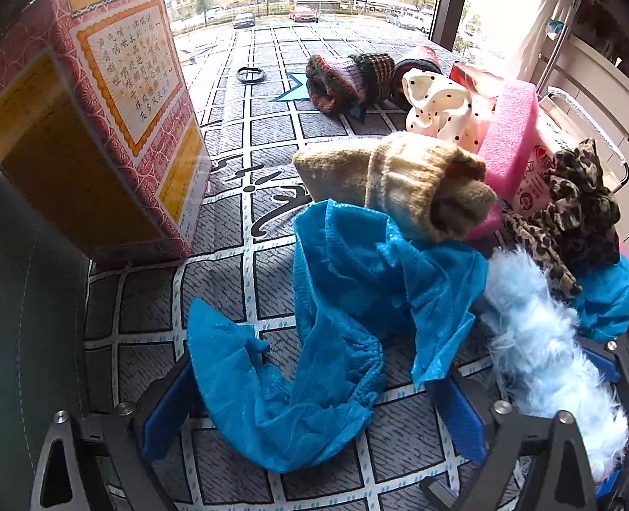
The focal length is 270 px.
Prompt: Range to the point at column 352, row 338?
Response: 9.4 cm

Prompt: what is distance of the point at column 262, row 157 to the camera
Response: 17.1 cm

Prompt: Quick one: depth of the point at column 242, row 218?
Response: 14.4 cm

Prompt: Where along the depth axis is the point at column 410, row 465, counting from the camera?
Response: 8.3 cm

